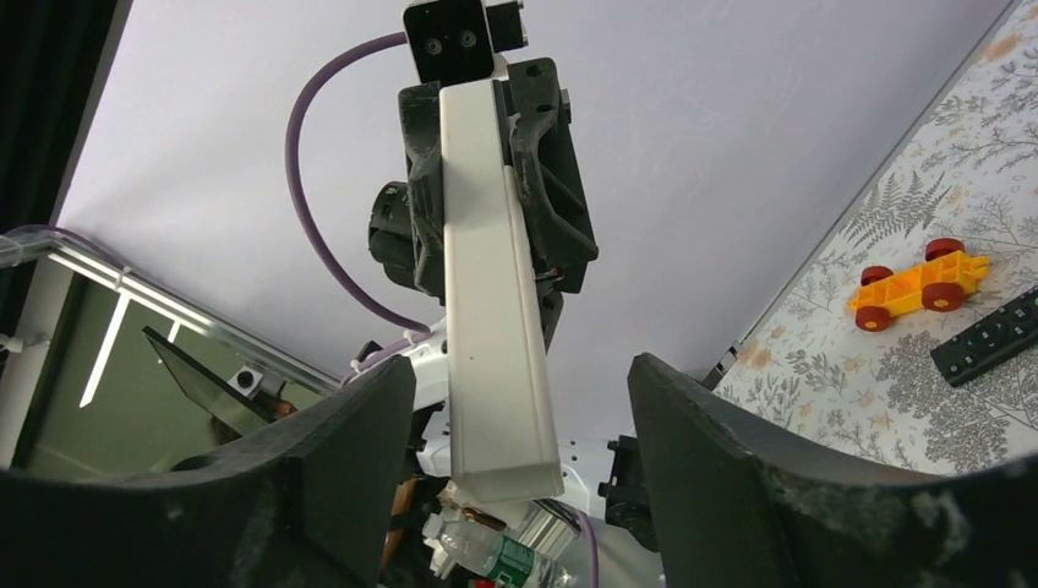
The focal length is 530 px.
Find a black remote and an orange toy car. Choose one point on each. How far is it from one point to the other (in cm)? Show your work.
Black remote: pixel (993, 342), depth ≈ 37.9 cm
Orange toy car: pixel (935, 287), depth ≈ 43.0 cm
Difference across the image ≈ 4.1 cm
Depth difference = 43.0 - 37.9 = 5.1 cm
Straight-line distance = √(difference across the image² + depth difference²) = √(4.1² + 5.1²) = 6.5 cm
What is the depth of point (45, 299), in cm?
246.8
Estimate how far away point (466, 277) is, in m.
0.147
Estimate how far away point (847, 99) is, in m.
0.685
